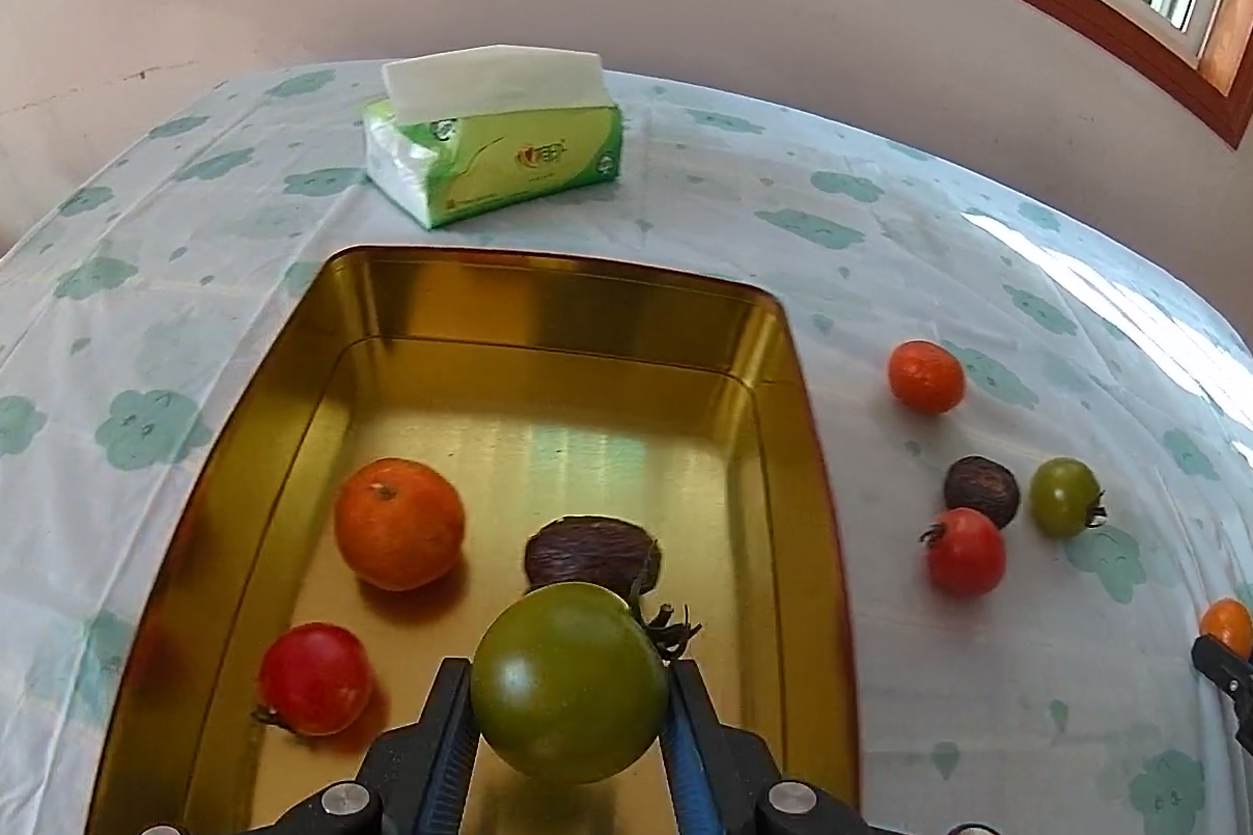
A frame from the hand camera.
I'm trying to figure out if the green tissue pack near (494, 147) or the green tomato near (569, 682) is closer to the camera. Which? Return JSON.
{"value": "green tomato"}
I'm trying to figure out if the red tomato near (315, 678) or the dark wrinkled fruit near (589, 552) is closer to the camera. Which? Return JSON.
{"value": "red tomato"}
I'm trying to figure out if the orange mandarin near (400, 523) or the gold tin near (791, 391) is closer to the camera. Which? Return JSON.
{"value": "orange mandarin"}
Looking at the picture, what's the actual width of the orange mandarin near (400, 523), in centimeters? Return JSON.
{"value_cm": 3.9}
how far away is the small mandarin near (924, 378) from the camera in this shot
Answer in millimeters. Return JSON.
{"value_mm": 249}
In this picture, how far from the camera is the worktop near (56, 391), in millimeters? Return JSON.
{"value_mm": 239}
